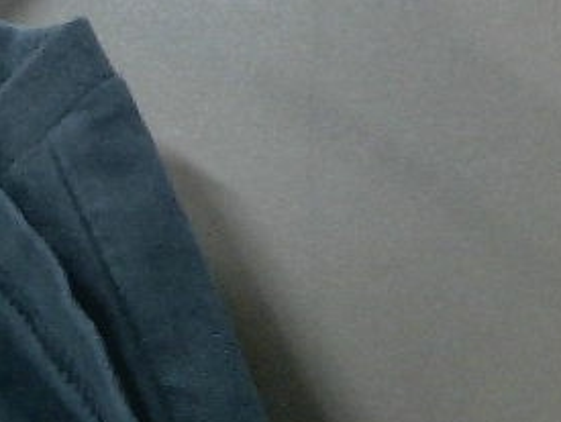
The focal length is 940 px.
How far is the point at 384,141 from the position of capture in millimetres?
220

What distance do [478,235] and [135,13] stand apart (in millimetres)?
98

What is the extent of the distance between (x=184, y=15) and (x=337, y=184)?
0.186 ft

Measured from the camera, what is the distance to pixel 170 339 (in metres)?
0.205

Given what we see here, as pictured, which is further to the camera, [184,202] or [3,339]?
[184,202]

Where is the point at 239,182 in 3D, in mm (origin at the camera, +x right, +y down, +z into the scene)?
(-10, -7, 225)

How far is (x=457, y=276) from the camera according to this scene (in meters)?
0.216

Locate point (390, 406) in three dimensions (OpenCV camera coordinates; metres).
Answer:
(0.024, 0.043, 0.215)

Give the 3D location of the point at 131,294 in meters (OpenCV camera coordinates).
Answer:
(-0.032, 0.018, 0.204)

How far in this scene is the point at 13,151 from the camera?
20.9 centimetres

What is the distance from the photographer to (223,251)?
22.4cm

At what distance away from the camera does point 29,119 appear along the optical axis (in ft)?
0.689

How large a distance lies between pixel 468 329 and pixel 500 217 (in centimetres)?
2.6

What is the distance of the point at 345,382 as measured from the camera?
0.217m

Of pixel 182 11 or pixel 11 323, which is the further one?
pixel 182 11

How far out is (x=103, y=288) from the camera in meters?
0.203

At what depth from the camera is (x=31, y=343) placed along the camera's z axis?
203 mm

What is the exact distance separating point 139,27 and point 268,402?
96mm

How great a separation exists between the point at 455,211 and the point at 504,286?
0.063 ft

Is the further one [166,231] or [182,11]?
[182,11]

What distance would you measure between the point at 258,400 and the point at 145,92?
3.09 inches
